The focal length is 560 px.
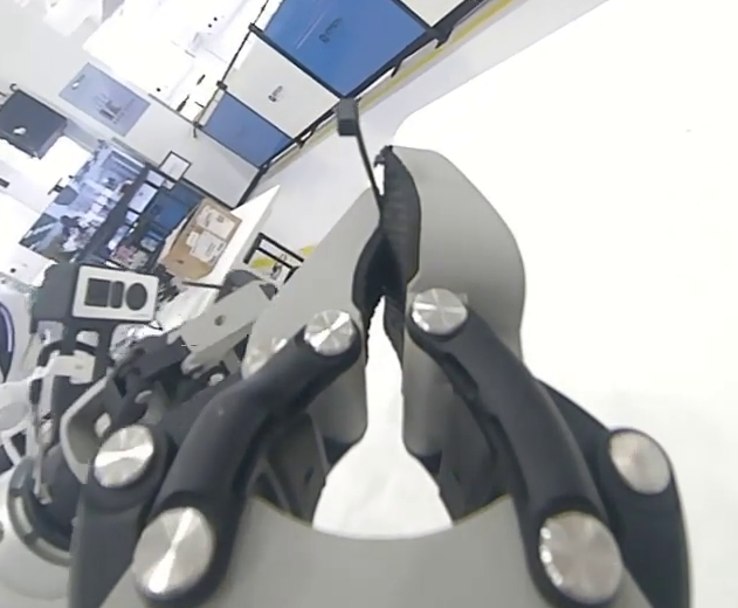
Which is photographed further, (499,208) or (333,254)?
(499,208)

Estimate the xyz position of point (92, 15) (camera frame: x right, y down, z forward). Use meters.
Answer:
(-3.394, -3.583, 6.059)

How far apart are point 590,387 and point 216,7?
726.1cm

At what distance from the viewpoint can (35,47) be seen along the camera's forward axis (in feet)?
15.560

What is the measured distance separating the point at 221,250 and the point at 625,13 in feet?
5.495

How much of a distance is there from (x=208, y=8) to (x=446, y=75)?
489.2cm

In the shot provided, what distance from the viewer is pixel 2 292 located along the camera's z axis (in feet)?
5.379

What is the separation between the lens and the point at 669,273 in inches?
11.31

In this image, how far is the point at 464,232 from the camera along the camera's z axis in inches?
4.01

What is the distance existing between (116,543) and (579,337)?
0.979ft

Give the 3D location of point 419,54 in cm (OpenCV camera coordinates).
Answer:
(37.0, -169.8, 329.0)

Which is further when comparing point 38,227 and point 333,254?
point 38,227

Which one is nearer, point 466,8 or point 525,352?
point 525,352

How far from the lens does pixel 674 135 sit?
1.067 ft

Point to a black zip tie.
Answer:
(357, 138)

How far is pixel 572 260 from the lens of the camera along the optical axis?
0.357 m

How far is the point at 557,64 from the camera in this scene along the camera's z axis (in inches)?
19.80

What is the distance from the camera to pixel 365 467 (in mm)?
447
